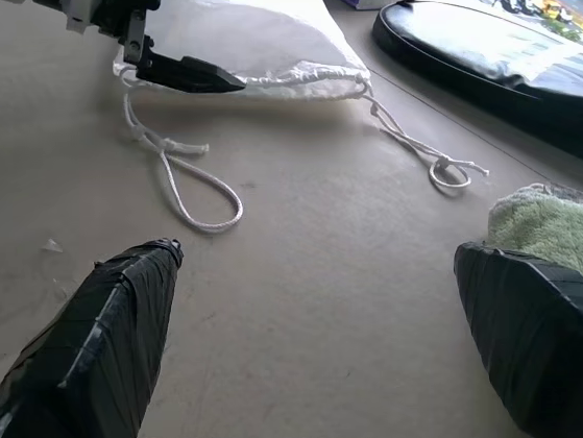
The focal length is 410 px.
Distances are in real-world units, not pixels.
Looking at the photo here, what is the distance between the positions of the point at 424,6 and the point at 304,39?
0.27 meters

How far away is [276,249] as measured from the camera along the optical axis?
22.0 centimetres

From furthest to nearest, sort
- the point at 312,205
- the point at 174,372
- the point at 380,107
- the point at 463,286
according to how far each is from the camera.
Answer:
the point at 380,107, the point at 312,205, the point at 174,372, the point at 463,286

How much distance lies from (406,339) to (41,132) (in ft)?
0.80

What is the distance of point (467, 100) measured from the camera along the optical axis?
0.41 m

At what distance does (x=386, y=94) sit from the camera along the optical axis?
0.38m

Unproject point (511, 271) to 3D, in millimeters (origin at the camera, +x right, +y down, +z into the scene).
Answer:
(43, 10, 81)

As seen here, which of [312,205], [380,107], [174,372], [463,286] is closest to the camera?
[463,286]

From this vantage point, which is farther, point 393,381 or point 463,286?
point 393,381

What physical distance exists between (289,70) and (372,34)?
202 millimetres

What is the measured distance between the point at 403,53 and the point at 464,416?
359 mm

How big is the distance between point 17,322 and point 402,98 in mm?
345

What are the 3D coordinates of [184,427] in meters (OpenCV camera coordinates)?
(-0.039, 0.076, 0.148)

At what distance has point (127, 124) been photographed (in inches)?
10.66

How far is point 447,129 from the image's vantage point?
359mm

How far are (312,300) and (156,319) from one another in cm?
12.3

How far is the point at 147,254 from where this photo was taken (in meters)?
0.09

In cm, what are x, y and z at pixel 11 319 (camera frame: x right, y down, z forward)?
(-11.6, 4.2, 16.5)

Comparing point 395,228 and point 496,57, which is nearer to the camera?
point 395,228

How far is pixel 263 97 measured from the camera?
318mm

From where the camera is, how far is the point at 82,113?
270 millimetres

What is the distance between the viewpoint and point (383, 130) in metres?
0.33

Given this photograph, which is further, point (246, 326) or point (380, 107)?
point (380, 107)
